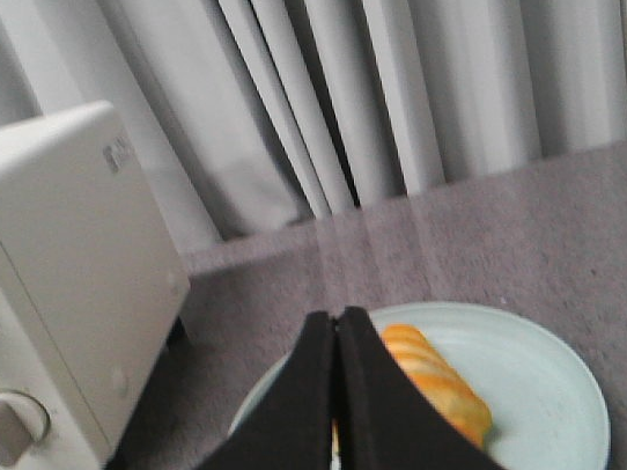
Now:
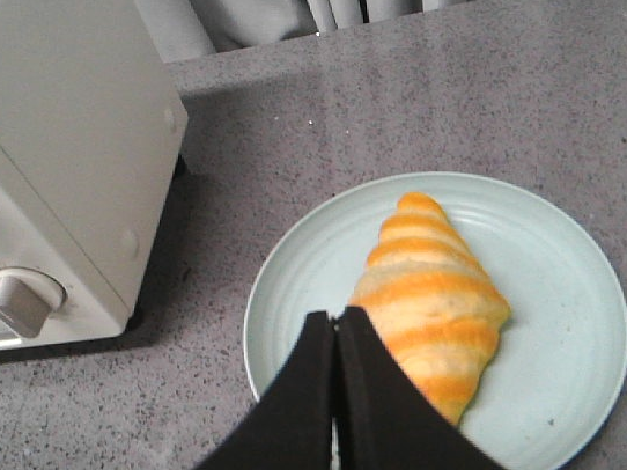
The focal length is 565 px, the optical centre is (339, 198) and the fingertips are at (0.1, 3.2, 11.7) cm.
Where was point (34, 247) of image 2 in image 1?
[27, 367]
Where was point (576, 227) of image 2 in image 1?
[555, 340]
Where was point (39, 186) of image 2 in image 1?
[40, 307]
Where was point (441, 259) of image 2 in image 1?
[416, 365]
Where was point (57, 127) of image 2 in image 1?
[64, 263]
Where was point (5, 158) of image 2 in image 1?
[13, 274]
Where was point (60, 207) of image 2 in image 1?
[56, 330]
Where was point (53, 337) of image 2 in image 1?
out of view
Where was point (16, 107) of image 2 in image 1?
[32, 238]
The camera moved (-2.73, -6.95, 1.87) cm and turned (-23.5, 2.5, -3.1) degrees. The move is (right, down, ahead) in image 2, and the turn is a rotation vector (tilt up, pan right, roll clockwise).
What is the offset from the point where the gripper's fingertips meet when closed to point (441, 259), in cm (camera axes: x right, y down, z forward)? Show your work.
In image 1: (416, 365)
Lens distortion: small
Corrected for the turn = (416, 365) rotated by (23.5, -2.5, 3.1) degrees = (386, 131)
Shift in y = 131 − 259 = -128 px
Pixels from centre = 131 − 198 = -67 px
Depth = (focal length × move down − pixels from centre × move ahead) ÷ shift = (565 × (-6.95) − (-67) × 1.87) ÷ (-128) = (-3926.75 − (-125.29)) ÷ (-128) = -3801.46 ÷ (-128) = 29.7 cm
Right of the camera = (x − centre x) × depth ÷ focal length = (441 − 339) × 29.7 ÷ 565 = 5.4 cm
Down from the camera = (y − centre y) × depth ÷ focal length = (259 − 198) × 29.7 ÷ 565 = 3.2 cm
From the fingertips = (right, down, depth) − fingertips = (5.4, 3.2, 29.7) − (0.1, 3.2, 11.7) = (5.3, 0.0, 18.0) cm
Is that point where the fingertips would close? no
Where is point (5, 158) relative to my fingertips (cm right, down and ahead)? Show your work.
In image 1: (13, 274)
Lens distortion: small
Corrected for the turn = (13, 274) rotated by (23.5, -2.5, 3.1) degrees = (-31, 16)
Shift in y = 16 − 158 = -142 px
Pixels from centre = 16 − 198 = -182 px
Depth = (focal length × move down − pixels from centre × move ahead) ÷ shift = (565 × (-6.95) − (-182) × 1.87) ÷ (-142) = (-3926.75 − (-340.34)) ÷ (-142) = -3586.41 ÷ (-142) = 25.3 cm
Right of the camera ≈ -14.8 cm
Down from the camera ≈ -1.8 cm
From the fingertips = (right, down, depth) − fingertips = (-14.8, -1.8, 25.3) − (0.1, 3.2, 11.7) = (-14.9, -5.0, 13.6) cm
Is that point where the fingertips would close? no
